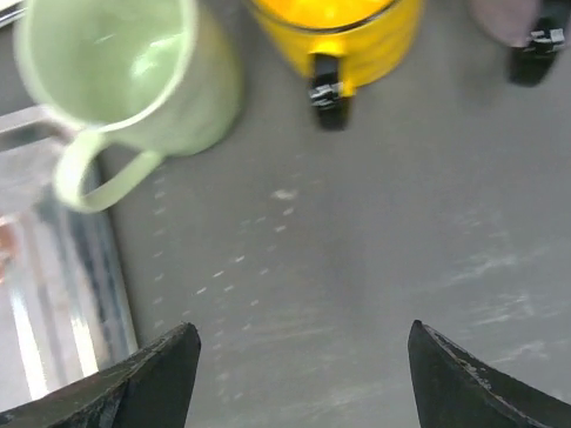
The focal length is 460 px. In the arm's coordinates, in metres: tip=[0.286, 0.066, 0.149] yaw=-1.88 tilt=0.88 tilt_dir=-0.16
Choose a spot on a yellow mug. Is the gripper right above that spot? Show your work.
Yellow mug: at (344, 35)
Spot straight below the gripper: (346, 303)
Gap right in the picture ~ 0.008 m
Gap up in the picture ~ 0.122 m
Picture right, in the arm's axes = (cos(yaw), sin(yaw)) = (cos(-1.88), sin(-1.88)) = (-0.304, -0.953)
Picture up, in the arm's axes = (-sin(yaw), cos(yaw)) = (0.953, -0.304)
Move = gap right * picture right + gap up * picture up = 0.008 * (-0.304, -0.953) + 0.122 * (0.953, -0.304) = (0.114, -0.045) m
Goal = tip + move = (0.286, 0.066) + (0.114, -0.045) = (0.400, 0.021) m
Distance to move = sqrt(0.114**2 + (-0.045)**2) = 0.123 m
Lined up (within 0.02 m)? 0.123 >= 0.02, so no
